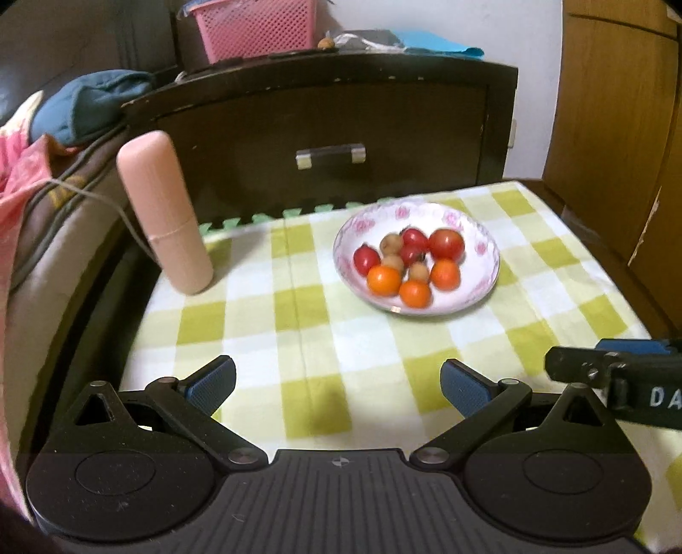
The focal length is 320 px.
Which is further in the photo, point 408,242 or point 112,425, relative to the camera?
point 408,242

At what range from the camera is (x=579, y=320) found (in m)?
0.29

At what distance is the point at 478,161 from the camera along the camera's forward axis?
43.3 cm

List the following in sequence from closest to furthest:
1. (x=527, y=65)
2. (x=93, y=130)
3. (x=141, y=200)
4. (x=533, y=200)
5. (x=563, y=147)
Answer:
(x=141, y=200)
(x=93, y=130)
(x=533, y=200)
(x=527, y=65)
(x=563, y=147)

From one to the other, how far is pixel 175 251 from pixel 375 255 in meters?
0.21

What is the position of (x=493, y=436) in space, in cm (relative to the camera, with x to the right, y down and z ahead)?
(3.9, 3.7, 6.8)

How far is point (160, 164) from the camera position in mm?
244

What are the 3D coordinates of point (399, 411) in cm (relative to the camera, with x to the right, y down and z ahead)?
(5.0, 10.4, 25.3)

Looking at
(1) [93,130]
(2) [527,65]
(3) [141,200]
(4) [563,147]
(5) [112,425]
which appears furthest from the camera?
(4) [563,147]

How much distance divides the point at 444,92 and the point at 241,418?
1.479 ft

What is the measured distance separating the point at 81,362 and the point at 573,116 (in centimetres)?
119.2

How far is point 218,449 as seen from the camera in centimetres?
6.2

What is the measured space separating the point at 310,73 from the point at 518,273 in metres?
0.35

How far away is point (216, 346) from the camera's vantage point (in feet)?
1.01

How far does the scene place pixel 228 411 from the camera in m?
0.26

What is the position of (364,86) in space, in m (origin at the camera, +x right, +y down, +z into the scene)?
(0.031, -0.256, 0.345)

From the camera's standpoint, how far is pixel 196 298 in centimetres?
35.5

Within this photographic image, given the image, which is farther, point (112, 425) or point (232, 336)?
point (232, 336)

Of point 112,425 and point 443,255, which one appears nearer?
point 112,425

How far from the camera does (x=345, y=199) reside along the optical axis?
46.1 cm

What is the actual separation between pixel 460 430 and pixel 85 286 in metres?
0.38

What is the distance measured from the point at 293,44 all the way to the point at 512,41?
61.8 cm

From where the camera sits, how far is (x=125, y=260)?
36.4cm
